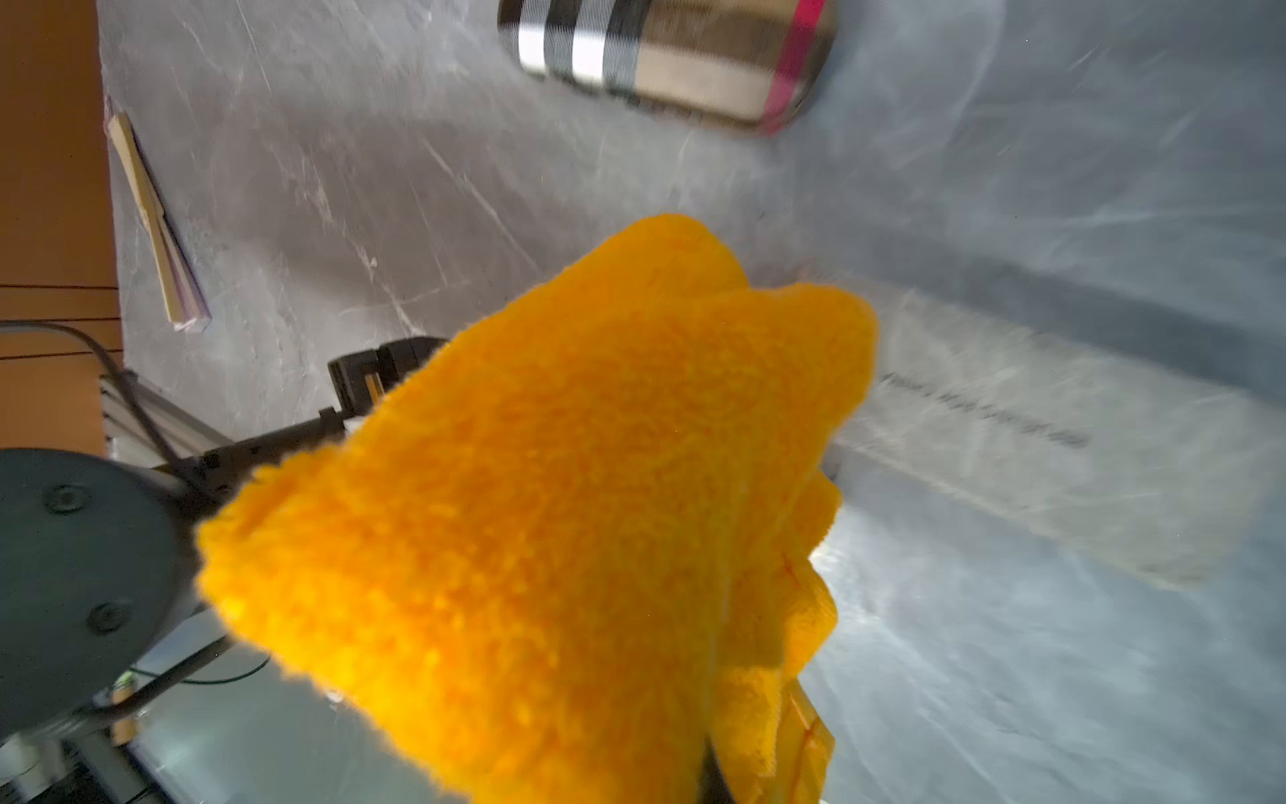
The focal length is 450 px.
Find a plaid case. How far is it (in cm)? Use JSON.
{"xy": [721, 59], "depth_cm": 18.7}
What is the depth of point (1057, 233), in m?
0.179
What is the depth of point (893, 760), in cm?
23.7
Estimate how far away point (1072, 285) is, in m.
0.179
